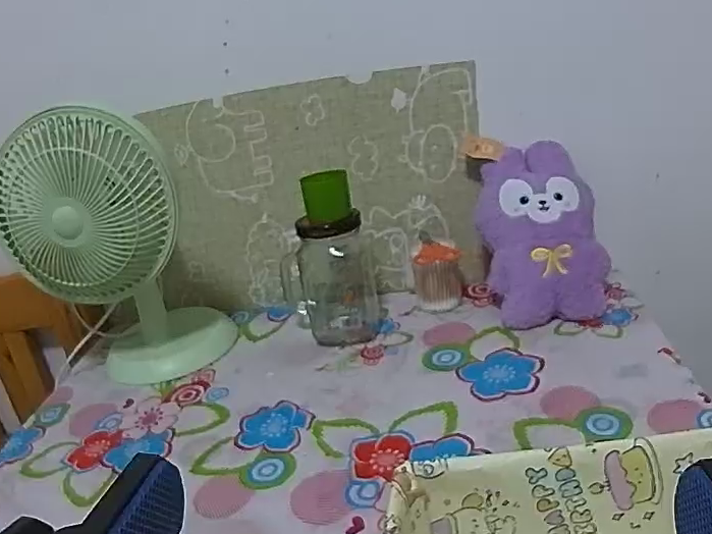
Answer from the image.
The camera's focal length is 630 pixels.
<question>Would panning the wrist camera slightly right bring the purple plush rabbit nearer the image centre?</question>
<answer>Yes</answer>
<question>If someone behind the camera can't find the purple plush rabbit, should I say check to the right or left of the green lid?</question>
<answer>Right</answer>
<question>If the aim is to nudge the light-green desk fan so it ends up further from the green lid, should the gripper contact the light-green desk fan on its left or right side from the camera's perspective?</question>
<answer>Right</answer>
